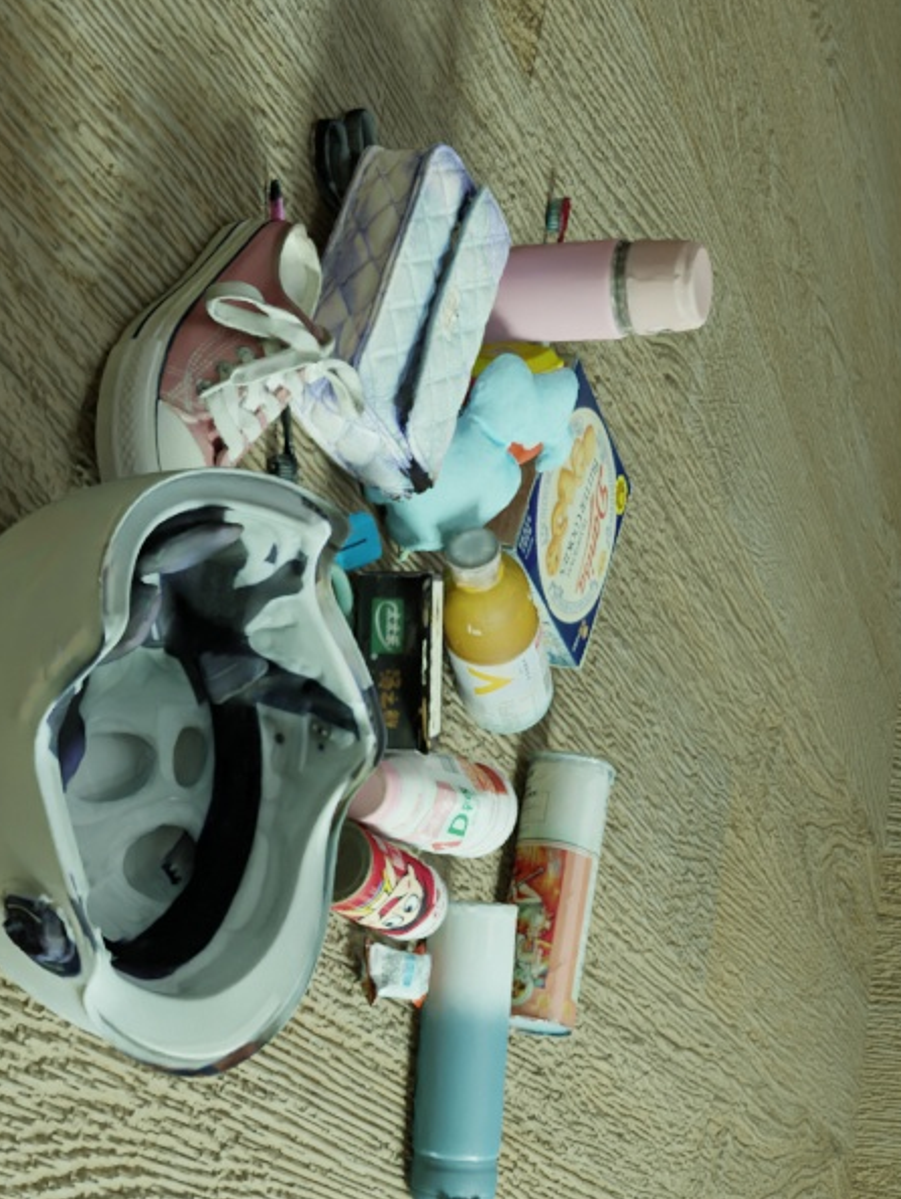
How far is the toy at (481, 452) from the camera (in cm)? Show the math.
Endpoints: (561, 361), (426, 552)
True size ≈ 15.6 cm
Size in the image = √((561 - 426)² + (552 - 361)²) = 234 px
Focal length ≈ 1850 px
Distance from the camera = focal length × true size / size in the image = 1850 × 15.6 / 234 = 123.3 cm
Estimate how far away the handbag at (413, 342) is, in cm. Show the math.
Endpoints: (457, 154), (359, 481)
True size ≈ 21.1 cm
Size in the image = √((457 - 359)² + (481 - 154)²) = 341 px
Distance from the camera = focal length × true size / size in the image = 1850 × 21.1 / 341 = 114.5 cm
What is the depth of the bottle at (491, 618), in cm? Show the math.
Endpoints: (472, 530), (514, 734)
True size ≈ 14.5 cm
Size in the image = √((514 - 472)² + (734 - 530)²) = 208 px
Distance from the camera = focal length × true size / size in the image = 1850 × 14.5 / 208 = 129.0 cm
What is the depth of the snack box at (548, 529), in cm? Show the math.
Endpoints: (520, 342), (579, 667)
True size ≈ 25.9 cm
Size in the image = √((579 - 520)² + (667 - 342)²) = 330 px
Distance from the camera = focal length × true size / size in the image = 1850 × 25.9 / 330 = 145.2 cm
